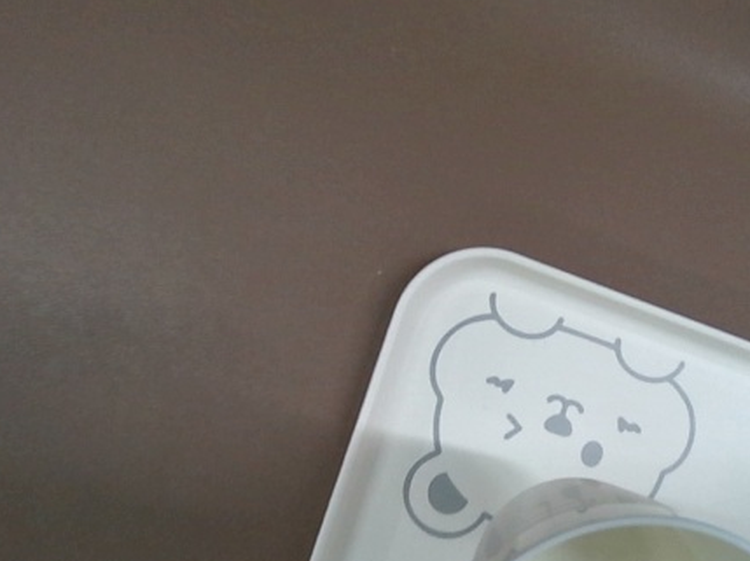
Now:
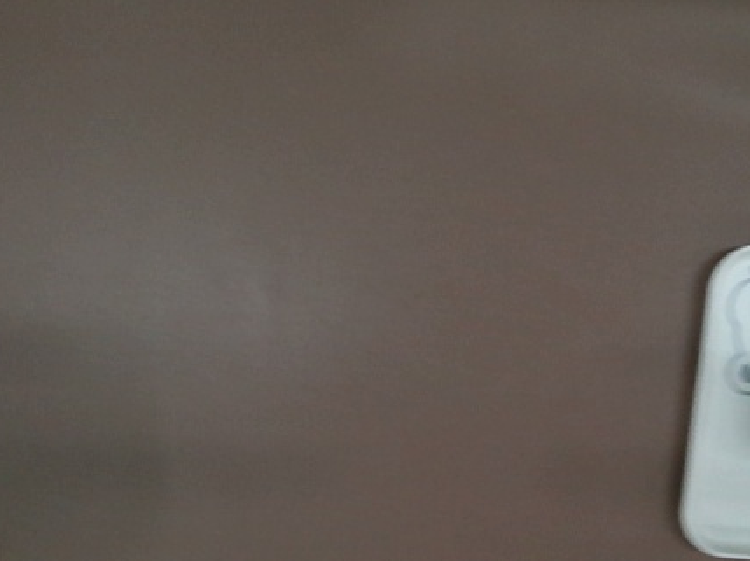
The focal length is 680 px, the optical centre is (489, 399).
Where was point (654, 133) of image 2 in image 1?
[363, 6]
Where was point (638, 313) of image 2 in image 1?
[257, 329]
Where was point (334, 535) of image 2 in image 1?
out of view
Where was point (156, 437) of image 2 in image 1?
out of view
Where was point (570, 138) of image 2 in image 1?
out of view
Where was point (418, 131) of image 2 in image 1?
out of view
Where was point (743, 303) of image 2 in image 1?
[461, 357]
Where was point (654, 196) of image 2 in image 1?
[337, 118]
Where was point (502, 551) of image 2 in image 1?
out of view
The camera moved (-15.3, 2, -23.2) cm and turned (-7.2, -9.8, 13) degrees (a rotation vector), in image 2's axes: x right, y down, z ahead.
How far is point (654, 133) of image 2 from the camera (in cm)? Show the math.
Same point in image 1: (363, 6)
Lens distortion: small
With the camera's turn undone = (363, 6) rotated by (7.2, 9.8, -13) degrees = (375, -74)
Disparity in x = 375 - 654 = -279 px
Pixels from centre = 375 - 489 = -114 px
Depth = (focal length * move right - pixels from centre * move ahead) / disparity = (680 * (-15.3) - (-114) * (-23.2)) / (-279) = (-10404 - 2644.8) / (-279) = -13048.8 / (-279) = 46.8 cm
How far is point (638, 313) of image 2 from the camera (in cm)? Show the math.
Same point in image 1: (257, 329)
Lens distortion: small
With the camera's turn undone = (257, 329) rotated by (7.2, 9.8, -13) degrees = (359, 287)
Disparity in x = 359 - 638 = -279 px
Pixels from centre = 359 - 489 = -130 px
Depth = (focal length * move right - pixels from centre * move ahead) / disparity = (680 * (-15.3) - (-130) * (-23.2)) / (-279) = (-10404 - 3016) / (-279) = -13420 / (-279) = 48.1 cm
